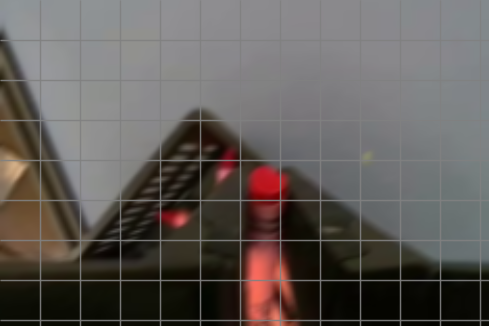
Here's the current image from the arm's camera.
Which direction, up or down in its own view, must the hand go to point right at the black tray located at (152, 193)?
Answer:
down
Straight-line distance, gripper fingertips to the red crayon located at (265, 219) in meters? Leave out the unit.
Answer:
0.020
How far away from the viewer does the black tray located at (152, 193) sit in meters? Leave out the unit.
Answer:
0.175
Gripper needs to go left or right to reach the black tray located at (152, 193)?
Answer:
left
